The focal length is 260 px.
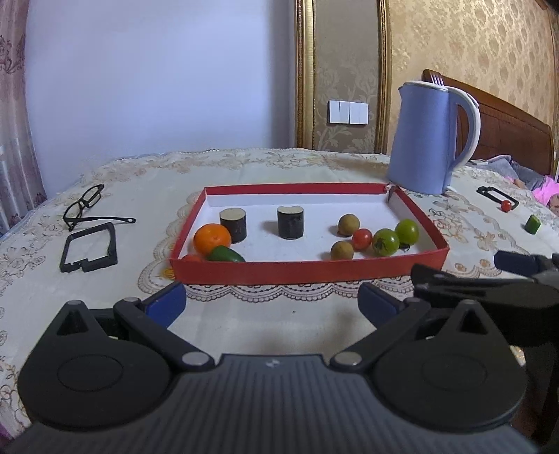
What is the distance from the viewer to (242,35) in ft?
2.633

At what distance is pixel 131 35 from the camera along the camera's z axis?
0.715 metres

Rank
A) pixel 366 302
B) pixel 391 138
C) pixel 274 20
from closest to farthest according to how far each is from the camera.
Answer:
pixel 366 302 → pixel 274 20 → pixel 391 138

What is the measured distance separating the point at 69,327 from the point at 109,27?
3.824 ft

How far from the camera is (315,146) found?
97.0cm

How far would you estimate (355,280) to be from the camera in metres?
0.261

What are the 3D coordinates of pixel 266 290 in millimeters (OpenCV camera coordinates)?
(-5, 69, 254)

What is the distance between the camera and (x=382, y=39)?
2.571 ft

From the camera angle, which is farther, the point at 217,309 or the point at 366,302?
the point at 217,309

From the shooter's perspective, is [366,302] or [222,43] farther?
[222,43]

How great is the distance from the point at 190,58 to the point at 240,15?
260 millimetres

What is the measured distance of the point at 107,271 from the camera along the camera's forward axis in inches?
10.60

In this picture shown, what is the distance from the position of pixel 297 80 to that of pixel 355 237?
0.743 m

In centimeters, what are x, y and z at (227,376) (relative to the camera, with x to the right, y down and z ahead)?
(-1.0, 3.7, 5.3)

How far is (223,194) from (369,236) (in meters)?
0.228

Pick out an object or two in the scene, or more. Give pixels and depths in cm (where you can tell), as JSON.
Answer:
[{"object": "red-walled tray", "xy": [307, 271], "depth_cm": 24.6}, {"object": "small red tomato", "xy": [506, 206]}, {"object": "blue kettle", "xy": [425, 138], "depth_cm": 42.9}]

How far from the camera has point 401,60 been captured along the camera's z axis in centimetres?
88.0

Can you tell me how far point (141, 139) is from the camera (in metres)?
0.918
